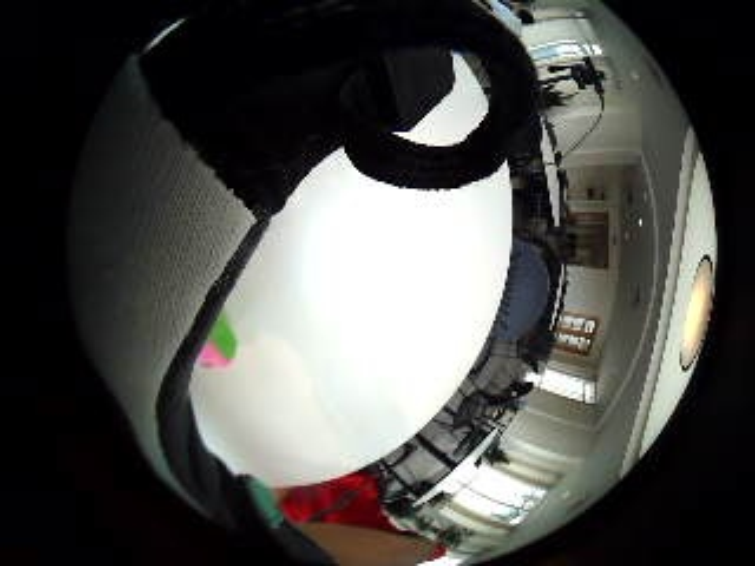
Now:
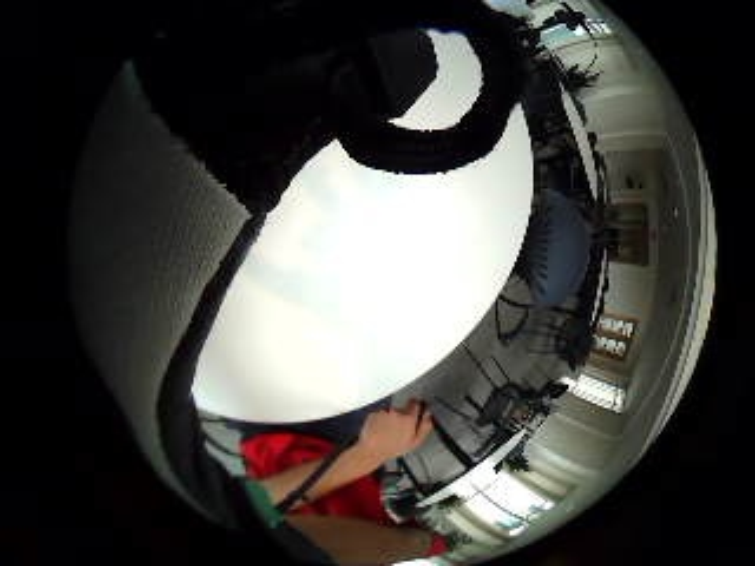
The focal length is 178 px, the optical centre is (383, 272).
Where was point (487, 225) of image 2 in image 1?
[471, 330]
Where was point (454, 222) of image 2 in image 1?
[450, 342]
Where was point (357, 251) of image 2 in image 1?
[387, 388]
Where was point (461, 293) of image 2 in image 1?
[449, 382]
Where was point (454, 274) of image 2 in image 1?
[446, 374]
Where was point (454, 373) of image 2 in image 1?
hidden
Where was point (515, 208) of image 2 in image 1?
[493, 302]
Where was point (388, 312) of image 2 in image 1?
[404, 412]
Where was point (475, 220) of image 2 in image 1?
[464, 331]
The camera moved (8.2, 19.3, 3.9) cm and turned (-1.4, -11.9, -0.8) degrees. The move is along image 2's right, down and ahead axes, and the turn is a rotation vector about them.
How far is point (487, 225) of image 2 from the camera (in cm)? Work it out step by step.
Same point in image 1: (471, 330)
Lens distortion: too large to triangulate
Estimated depth ≈ 25.7 cm
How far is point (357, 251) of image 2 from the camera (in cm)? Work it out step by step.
Same point in image 1: (387, 388)
Lens distortion: too large to triangulate
Estimated depth ≈ 19.7 cm
